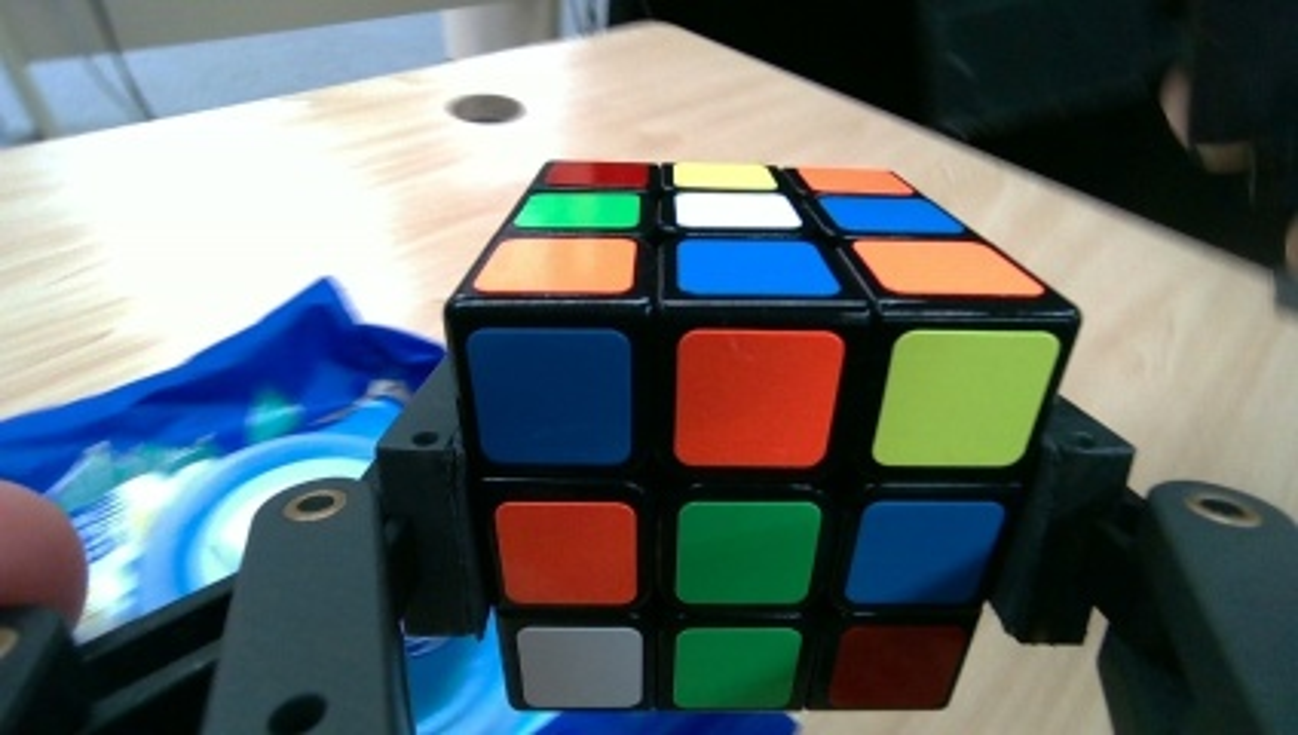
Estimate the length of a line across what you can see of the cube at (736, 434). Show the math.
Real span: about 5.7 cm
Edges: (463, 434), (1039, 434)
Apparent span = 1039 - 463 = 576 px
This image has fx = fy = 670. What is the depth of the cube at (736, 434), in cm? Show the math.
Depth = focal length * real span / apparent span = 670 * 5.7 / 576 = 6.6 cm
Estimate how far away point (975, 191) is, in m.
0.423
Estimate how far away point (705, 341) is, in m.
0.062
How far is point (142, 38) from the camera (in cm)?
124.7
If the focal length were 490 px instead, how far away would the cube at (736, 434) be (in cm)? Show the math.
Depth = focal length * real span / apparent span = 490 * 5.7 / 576 = 4.8 cm
